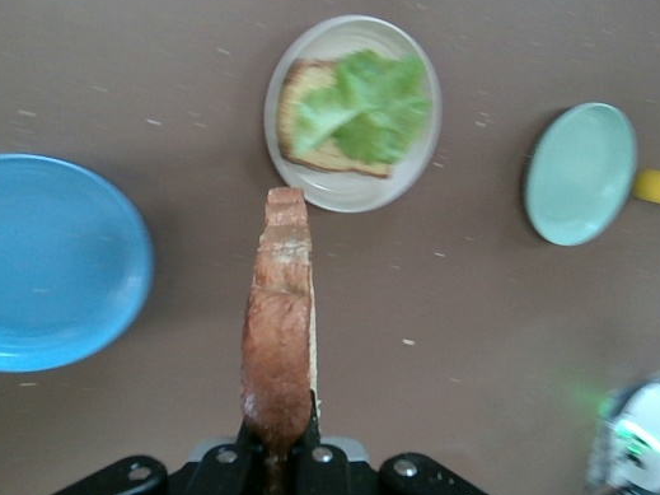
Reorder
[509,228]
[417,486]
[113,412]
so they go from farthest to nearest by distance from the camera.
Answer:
[509,228]
[113,412]
[417,486]

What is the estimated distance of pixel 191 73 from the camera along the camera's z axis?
17.53 inches

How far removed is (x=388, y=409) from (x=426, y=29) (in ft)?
1.610

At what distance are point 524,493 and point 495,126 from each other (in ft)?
2.243

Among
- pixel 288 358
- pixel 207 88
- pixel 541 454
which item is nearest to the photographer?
pixel 288 358

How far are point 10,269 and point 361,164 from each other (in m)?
0.351

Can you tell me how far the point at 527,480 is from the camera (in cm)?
90.8

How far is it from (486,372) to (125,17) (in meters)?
0.668

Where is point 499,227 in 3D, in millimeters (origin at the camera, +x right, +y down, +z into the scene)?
(231, -29, 679)

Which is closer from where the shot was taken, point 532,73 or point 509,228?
point 532,73

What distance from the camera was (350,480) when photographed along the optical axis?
0.113 meters

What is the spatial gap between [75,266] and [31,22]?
21.0 cm

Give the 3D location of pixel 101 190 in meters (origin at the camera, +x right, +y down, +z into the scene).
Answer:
(-0.202, -0.051, 0.426)

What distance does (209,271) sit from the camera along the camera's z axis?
514 millimetres

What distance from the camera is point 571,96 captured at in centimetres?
66.2

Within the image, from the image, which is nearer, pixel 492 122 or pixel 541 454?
pixel 492 122

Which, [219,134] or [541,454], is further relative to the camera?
[541,454]

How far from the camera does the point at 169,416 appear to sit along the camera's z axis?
0.548m

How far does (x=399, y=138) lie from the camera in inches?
21.03

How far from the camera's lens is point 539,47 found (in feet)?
2.010

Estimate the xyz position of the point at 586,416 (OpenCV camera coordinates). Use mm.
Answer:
(473, 311, 929)

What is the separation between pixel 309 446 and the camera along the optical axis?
12.3 centimetres

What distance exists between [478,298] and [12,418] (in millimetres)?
577
